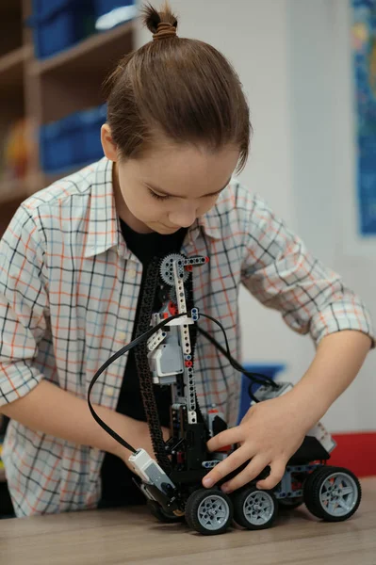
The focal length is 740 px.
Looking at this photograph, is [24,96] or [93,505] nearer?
[93,505]

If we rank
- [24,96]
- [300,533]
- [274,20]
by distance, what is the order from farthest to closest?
[24,96] → [274,20] → [300,533]

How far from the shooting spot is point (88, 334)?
1.09 m

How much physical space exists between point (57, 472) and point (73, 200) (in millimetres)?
421

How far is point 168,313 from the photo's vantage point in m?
0.93

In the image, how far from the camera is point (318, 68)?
2.26m

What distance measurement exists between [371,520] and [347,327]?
278 mm

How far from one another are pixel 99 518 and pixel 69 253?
38cm

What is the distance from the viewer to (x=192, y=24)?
90.7 inches

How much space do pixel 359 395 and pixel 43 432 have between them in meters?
1.37

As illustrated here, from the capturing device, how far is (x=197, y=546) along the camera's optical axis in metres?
0.83

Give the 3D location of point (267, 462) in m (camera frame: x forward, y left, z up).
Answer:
(0.92, -0.10, -0.23)

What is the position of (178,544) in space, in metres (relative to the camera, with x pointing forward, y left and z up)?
(0.84, 0.01, -0.30)

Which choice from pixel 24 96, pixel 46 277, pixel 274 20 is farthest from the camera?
pixel 24 96

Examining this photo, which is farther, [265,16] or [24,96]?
[24,96]

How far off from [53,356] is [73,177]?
0.92 ft

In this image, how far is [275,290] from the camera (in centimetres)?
116

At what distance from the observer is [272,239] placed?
1.16m

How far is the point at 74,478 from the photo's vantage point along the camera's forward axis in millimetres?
1129

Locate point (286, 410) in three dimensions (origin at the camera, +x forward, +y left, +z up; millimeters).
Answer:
(967, -128, -167)

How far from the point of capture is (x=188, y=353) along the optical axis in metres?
0.92

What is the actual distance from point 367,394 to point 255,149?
0.82 metres

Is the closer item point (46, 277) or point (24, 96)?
point (46, 277)
